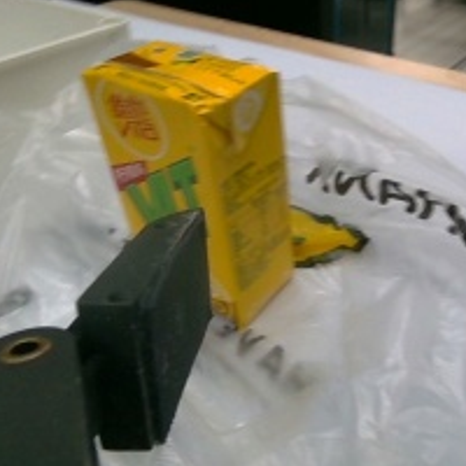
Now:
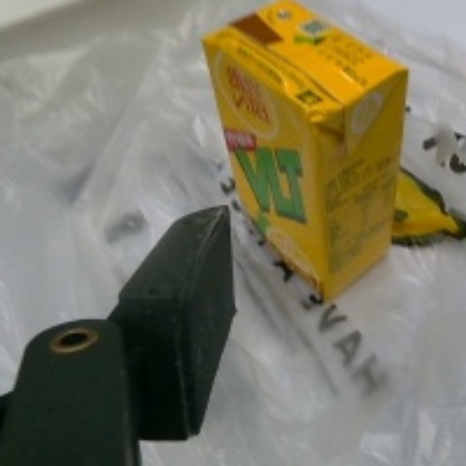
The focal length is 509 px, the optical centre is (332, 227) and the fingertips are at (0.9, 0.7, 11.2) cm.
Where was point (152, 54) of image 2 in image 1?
[25, 132]
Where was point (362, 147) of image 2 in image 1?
[250, 149]
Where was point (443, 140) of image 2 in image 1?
[324, 170]
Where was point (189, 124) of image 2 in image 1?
[73, 181]
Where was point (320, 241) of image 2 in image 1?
[224, 249]
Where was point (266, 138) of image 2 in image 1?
[157, 159]
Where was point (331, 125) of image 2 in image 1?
[218, 120]
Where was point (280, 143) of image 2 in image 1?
[171, 157]
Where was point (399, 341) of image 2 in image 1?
[320, 343]
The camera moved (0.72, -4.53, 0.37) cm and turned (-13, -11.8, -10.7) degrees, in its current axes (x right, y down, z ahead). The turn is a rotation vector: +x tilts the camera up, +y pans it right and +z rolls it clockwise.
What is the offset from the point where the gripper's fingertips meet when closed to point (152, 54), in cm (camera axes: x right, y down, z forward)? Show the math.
In image 1: (25, 132)
Lens distortion: small
With the camera's turn undone = (25, 132) rotated by (13, 11.8, 10.7) degrees = (168, -26)
Disparity in y = -26 - 54 = -80 px
Pixels from centre = -26 - 227 = -253 px
Depth = (focal length * move down - pixels from centre * move ahead) / disparity = (509 * (-4.53) - (-253) * 0.37) / (-80) = (-2305.77 - (-93.61)) / (-80) = -2212.16 / (-80) = 27.7 cm
Right of the camera = (x - centre x) * depth / focal length = (152 - 332) * 27.7 / 509 = -9.8 cm
Down from the camera = (y - centre y) * depth / focal length = (54 - 227) * 27.7 / 509 = -9.4 cm
Offset = (right, down, depth) - fingertips = (-9.8, -9.4, 27.7) - (0.9, 0.7, 11.2) = (-10.7, -10.1, 16.5) cm
If I closed now, would that point be between the fingertips? no
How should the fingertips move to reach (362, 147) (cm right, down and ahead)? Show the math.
In image 1: (250, 149)
Lens distortion: small
With the camera's turn undone = (250, 149) rotated by (13, 11.8, 10.7) degrees = (382, 21)
Disparity in y = 21 - 147 = -126 px
Pixels from centre = 21 - 227 = -206 px
Depth = (focal length * move down - pixels from centre * move ahead) / disparity = (509 * (-4.53) - (-206) * 0.37) / (-126) = (-2305.77 - (-76.22)) / (-126) = -2229.55 / (-126) = 17.7 cm
Right of the camera = (x - centre x) * depth / focal length = (362 - 332) * 17.7 / 509 = 1.0 cm
Down from the camera = (y - centre y) * depth / focal length = (147 - 227) * 17.7 / 509 = -2.8 cm
Offset = (right, down, depth) - fingertips = (1.0, -2.8, 17.7) - (0.9, 0.7, 11.2) = (0.1, -3.5, 6.5) cm
If I closed now, would that point be between the fingertips? no
